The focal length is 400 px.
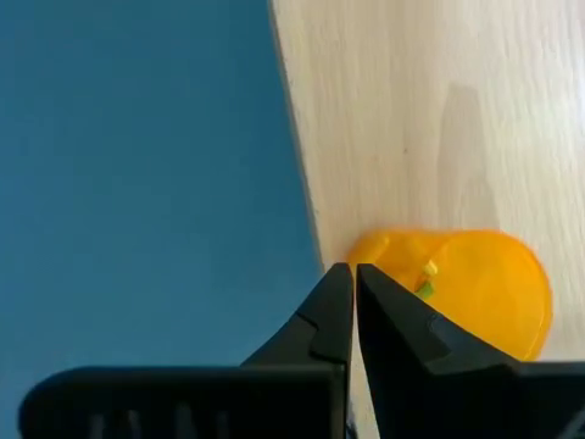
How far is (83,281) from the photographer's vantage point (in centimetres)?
28.2

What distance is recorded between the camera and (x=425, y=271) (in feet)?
0.499

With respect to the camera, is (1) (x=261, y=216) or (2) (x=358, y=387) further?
(1) (x=261, y=216)

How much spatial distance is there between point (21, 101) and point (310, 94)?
225 millimetres

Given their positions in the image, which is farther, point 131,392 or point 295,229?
point 295,229

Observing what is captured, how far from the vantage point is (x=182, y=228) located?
0.290 meters

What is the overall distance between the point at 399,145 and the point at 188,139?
17.9 centimetres

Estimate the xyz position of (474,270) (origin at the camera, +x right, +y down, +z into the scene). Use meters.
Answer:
(0.074, 0.021, 0.156)

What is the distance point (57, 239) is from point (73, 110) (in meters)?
0.088

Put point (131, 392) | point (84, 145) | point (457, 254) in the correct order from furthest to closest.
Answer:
point (84, 145)
point (457, 254)
point (131, 392)

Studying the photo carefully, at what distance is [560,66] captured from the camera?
0.169 metres

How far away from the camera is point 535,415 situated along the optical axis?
0.035 meters

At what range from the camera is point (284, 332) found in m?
0.068

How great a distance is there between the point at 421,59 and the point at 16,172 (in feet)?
0.869

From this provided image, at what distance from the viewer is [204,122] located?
0.960ft

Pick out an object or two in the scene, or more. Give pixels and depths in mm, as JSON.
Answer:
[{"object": "orange bottle", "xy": [377, 249], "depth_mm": 154}]

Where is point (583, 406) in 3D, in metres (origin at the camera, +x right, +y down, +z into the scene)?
(0.027, 0.017, 0.035)

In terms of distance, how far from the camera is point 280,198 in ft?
0.982
